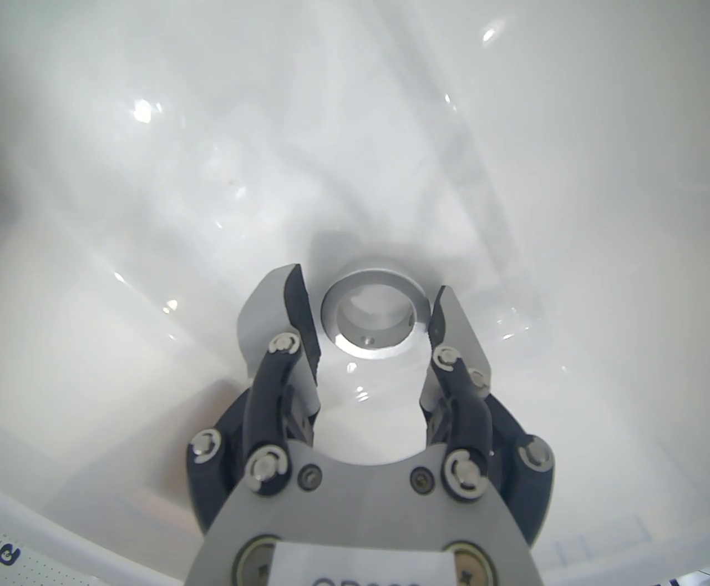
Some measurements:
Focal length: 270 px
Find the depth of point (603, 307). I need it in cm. 12.3 centimeters
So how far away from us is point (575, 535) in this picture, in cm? 27.8 centimeters
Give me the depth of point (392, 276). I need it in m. 0.121 meters
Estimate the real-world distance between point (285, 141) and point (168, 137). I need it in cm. 4.6 centimeters
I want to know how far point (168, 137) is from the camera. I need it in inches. 3.8 inches
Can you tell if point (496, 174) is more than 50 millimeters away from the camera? yes
